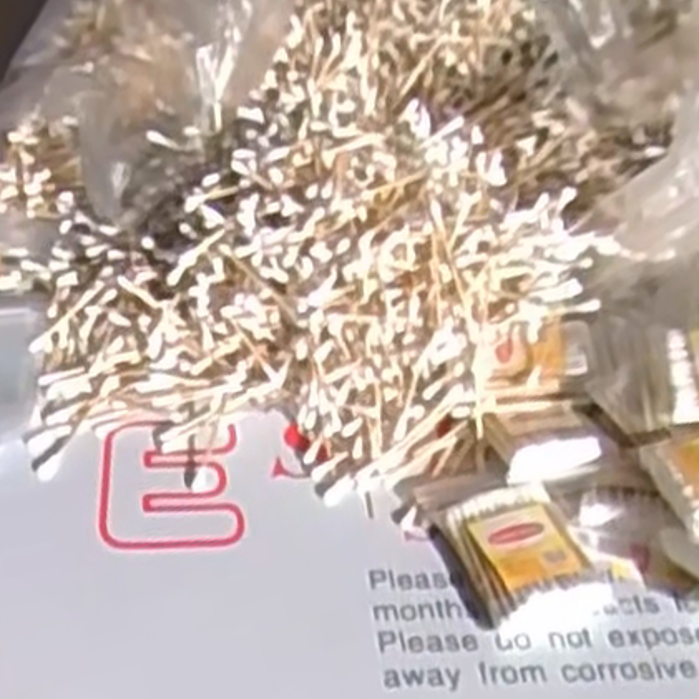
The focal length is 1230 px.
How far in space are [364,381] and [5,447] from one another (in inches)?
7.32

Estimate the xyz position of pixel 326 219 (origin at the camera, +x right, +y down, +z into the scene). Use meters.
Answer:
(-0.012, -0.064, 0.624)

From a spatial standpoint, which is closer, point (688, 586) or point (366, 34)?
point (688, 586)

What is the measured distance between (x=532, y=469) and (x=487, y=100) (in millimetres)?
335

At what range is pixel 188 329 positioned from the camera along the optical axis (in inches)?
25.85

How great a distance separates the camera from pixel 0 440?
2.017ft

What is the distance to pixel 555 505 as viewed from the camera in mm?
600

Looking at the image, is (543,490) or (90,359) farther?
(90,359)

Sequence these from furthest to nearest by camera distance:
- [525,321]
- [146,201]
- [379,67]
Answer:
[379,67], [146,201], [525,321]

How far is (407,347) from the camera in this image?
2.071 feet

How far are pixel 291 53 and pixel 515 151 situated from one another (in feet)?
0.58

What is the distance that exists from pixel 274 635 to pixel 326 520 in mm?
76

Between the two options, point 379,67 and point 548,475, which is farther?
point 379,67

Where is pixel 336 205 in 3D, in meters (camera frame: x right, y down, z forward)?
(-0.007, -0.071, 0.625)

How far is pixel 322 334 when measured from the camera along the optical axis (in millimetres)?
629

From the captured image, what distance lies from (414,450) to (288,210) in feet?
0.45

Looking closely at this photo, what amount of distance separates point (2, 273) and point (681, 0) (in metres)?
0.46

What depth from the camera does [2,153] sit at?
792 millimetres

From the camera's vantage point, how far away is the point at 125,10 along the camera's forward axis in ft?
2.91

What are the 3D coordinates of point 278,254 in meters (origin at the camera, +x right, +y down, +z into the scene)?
(-0.036, -0.047, 0.628)

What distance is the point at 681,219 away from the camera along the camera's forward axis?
69.2 cm

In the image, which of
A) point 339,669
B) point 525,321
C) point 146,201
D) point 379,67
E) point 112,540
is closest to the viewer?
point 339,669

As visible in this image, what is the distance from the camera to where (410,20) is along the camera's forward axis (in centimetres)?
87.7
